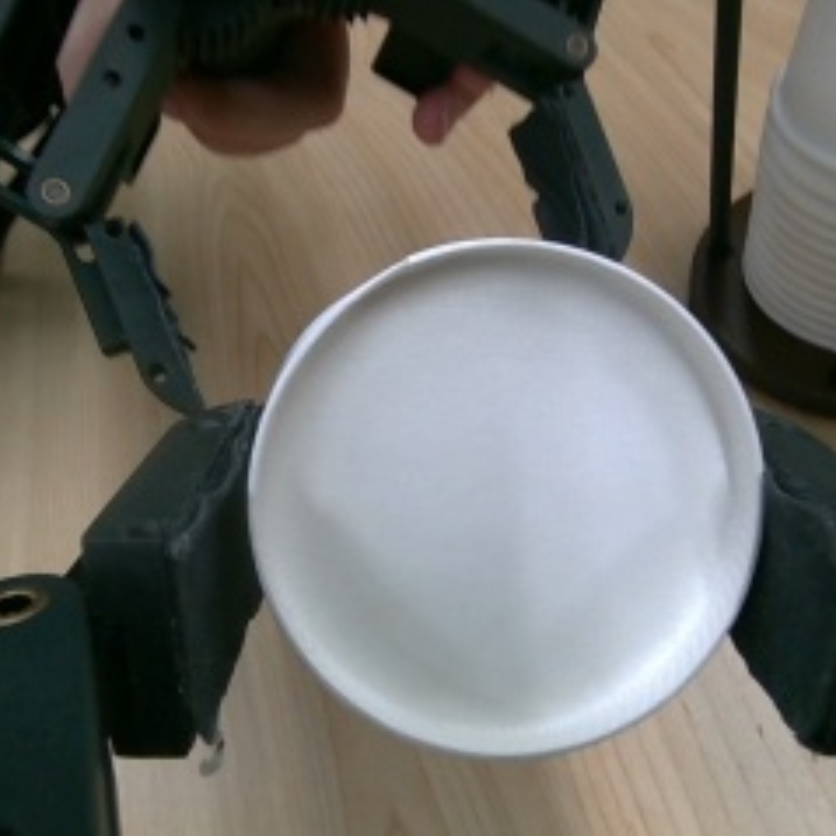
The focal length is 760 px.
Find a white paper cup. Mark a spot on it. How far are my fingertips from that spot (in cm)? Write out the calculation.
Where the fingertips would meet: at (475, 460), depth ≈ 11.2 cm
White paper cup: at (505, 459), depth ≈ 8.3 cm
Forward = object depth - fingertip depth = 8.3 - 11.2 = -2.9 cm
Right of the fingertips ≈ 0.1 cm
Down from the fingertips ≈ -0.2 cm
Distance = √(forward² + right² + down²) = √((-2.9)² + 0.1² + (-0.2)²) = 2.9 cm
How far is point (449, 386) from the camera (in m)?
0.083
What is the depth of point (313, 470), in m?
0.083
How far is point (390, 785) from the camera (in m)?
0.199
